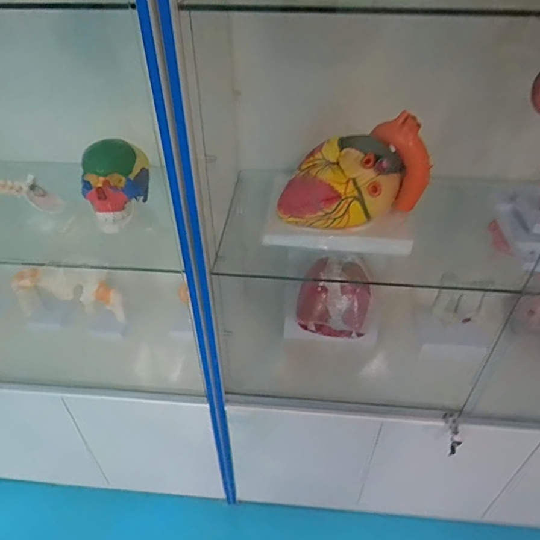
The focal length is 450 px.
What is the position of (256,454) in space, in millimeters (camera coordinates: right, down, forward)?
(-43, 581, 1415)

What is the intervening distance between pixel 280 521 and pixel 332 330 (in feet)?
2.31

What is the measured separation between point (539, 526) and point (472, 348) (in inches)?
25.92

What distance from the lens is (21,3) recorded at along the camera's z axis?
0.66 m

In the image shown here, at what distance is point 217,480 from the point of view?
1.43 m

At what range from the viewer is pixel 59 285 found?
4.099 feet

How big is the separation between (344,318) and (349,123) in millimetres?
488

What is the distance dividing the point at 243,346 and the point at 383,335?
40.0 cm

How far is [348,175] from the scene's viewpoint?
2.681 ft

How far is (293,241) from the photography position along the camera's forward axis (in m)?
0.87

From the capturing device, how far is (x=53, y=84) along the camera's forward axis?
1.20 metres

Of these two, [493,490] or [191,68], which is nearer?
[191,68]

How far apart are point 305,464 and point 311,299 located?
2.046ft

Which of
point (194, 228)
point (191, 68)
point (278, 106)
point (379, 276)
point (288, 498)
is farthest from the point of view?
point (288, 498)

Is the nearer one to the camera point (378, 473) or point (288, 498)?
point (378, 473)

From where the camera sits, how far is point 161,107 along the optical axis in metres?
0.61

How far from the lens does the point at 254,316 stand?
127.8cm

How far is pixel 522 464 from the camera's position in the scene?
3.662ft

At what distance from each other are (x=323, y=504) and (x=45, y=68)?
1.50m

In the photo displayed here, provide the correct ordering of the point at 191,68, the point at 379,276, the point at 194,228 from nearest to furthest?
the point at 191,68 < the point at 194,228 < the point at 379,276

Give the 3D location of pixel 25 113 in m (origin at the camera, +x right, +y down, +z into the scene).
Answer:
(-0.688, -0.441, 1.262)

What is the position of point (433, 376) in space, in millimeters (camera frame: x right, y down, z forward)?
(456, 297, 1257)

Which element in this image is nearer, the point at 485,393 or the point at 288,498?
the point at 485,393
